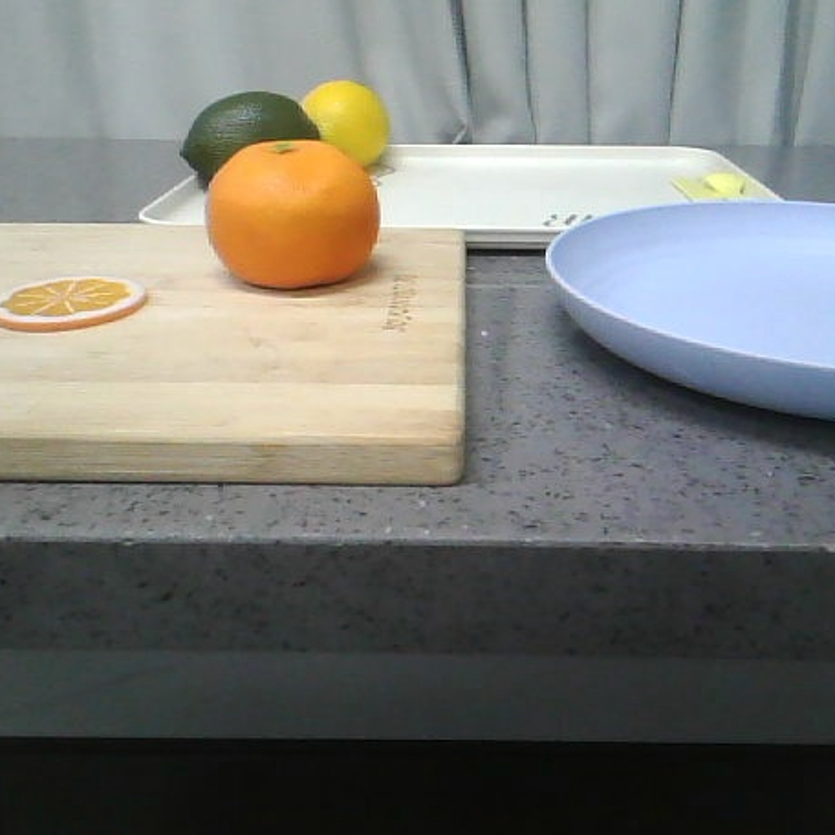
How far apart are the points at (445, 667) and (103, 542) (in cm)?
11.1
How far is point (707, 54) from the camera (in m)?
0.800
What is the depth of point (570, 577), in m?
0.248
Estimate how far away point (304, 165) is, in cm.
36.5
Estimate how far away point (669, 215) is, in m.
0.457
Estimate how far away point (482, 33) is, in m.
0.789
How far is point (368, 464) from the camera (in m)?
0.264
